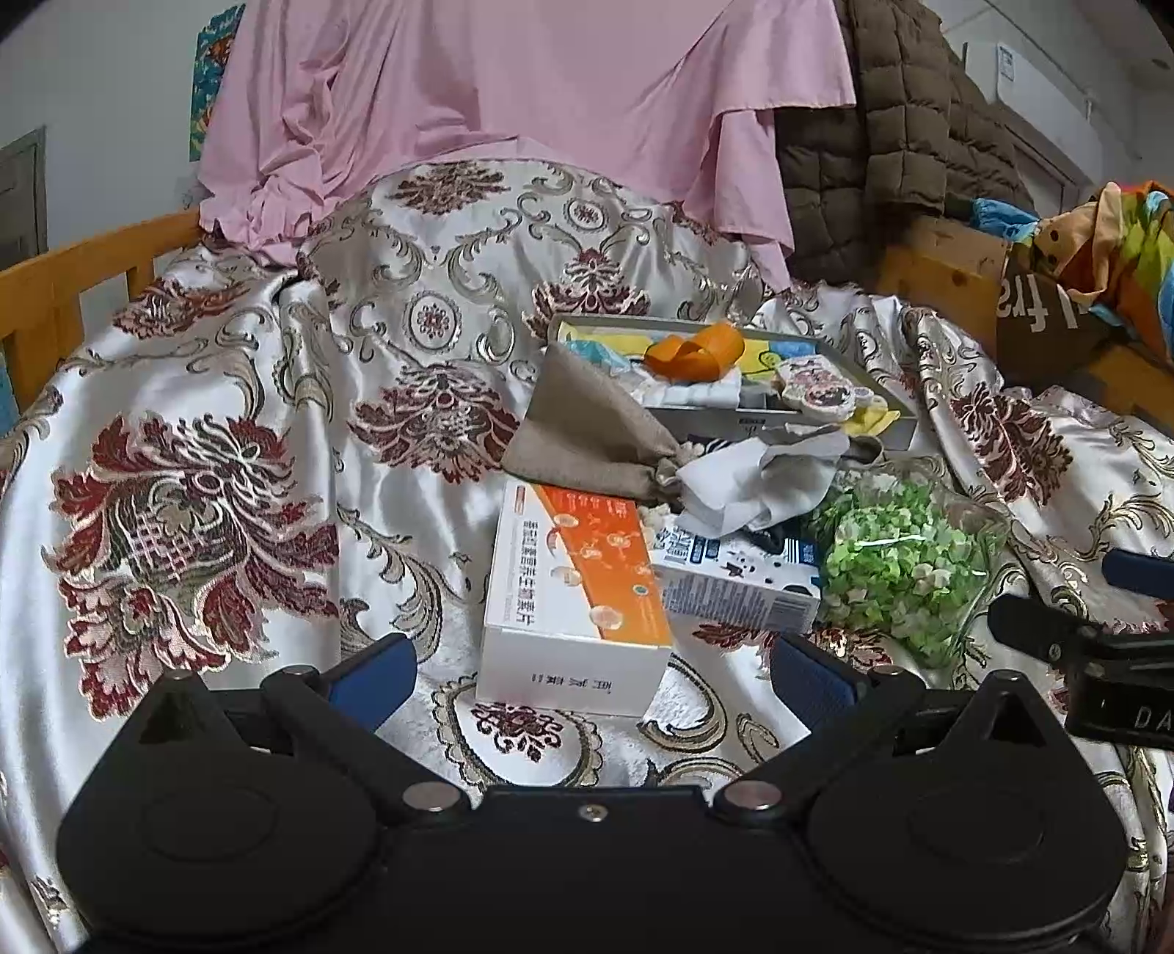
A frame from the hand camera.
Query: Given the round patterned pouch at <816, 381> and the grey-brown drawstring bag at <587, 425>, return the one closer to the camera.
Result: the grey-brown drawstring bag
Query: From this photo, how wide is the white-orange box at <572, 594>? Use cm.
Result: about 7.7cm
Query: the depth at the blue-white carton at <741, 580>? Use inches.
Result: about 11.8in
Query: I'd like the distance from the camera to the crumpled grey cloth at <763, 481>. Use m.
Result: about 0.324m
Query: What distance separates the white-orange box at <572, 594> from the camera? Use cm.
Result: about 23.4cm
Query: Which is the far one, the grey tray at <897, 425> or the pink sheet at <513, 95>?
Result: the pink sheet
